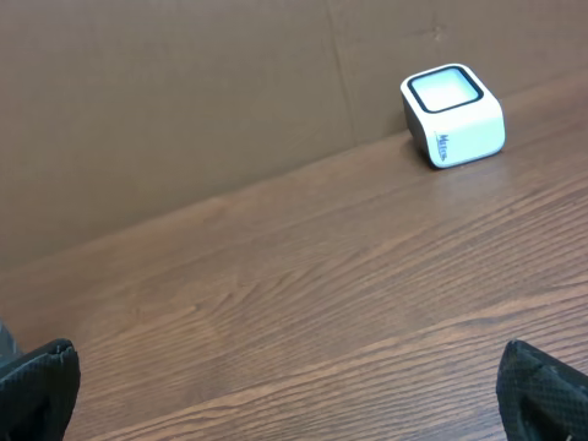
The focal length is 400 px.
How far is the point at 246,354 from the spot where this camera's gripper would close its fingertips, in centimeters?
25.0

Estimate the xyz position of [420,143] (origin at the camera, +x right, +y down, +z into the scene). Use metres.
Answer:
(0.164, -0.100, 0.521)

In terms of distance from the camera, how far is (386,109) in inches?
24.23

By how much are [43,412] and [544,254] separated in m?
0.36

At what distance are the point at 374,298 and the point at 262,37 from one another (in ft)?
1.30

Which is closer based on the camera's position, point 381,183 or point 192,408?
point 192,408

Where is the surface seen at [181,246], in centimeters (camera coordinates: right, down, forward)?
(-14.9, 3.5, 52.5)

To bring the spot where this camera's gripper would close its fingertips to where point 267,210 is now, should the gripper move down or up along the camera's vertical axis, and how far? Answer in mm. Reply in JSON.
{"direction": "up", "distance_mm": 48}

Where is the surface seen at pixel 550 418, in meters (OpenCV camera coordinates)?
(0.045, 0.035, 0.071)

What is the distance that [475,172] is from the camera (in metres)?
0.46

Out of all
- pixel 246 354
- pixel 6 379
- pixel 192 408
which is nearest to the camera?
pixel 6 379

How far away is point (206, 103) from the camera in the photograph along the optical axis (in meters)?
0.58

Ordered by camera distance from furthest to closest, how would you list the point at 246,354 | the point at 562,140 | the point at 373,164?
the point at 373,164, the point at 562,140, the point at 246,354

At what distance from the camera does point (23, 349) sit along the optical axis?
1.421 feet

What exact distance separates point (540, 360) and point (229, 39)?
0.56 metres

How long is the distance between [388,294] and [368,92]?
0.36 meters

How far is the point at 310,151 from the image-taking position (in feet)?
2.08

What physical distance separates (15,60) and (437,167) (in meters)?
0.58

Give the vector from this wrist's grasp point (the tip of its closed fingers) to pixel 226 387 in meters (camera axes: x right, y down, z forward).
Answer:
(-0.049, 0.096, 0.212)

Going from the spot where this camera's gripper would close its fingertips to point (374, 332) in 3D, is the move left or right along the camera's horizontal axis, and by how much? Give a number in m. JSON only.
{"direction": "right", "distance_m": 0.066}

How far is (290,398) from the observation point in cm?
28.3

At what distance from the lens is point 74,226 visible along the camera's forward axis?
647 millimetres

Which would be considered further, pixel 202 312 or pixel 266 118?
pixel 266 118

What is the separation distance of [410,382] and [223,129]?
0.46 meters

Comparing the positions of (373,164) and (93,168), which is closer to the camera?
(373,164)

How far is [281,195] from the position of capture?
0.56 m

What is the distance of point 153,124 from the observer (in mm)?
587
